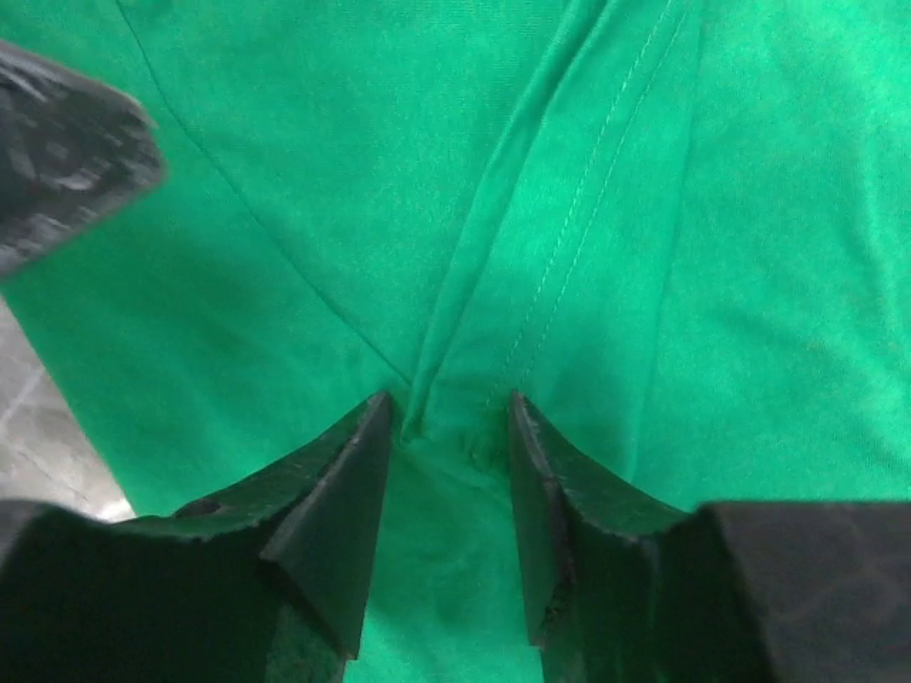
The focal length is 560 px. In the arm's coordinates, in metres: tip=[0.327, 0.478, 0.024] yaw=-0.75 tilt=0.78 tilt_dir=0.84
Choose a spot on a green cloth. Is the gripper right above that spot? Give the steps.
Green cloth: pixel (628, 212)
Going straight down, the gripper lands at: (447, 408)
Error right in the picture ≈ 0.046 m
Error up in the picture ≈ 0.051 m
Picture right, in the arm's axes = (cos(yaw), sin(yaw)) = (cos(-0.75), sin(-0.75)) = (0.732, -0.682)
Picture up, in the arm's axes = (-sin(yaw), cos(yaw)) = (0.682, 0.732)
Move = error right × picture right + error up × picture up = 0.046 × (0.732, -0.682) + 0.051 × (0.682, 0.732) = (0.068, 0.006) m
New position = tip + move = (0.327, 0.478) + (0.068, 0.006) = (0.395, 0.484) m
Distance to move = √(0.068² + 0.006²) = 0.068 m
Lined up (within 0.02 m)? 0.068 ≥ 0.02, so no
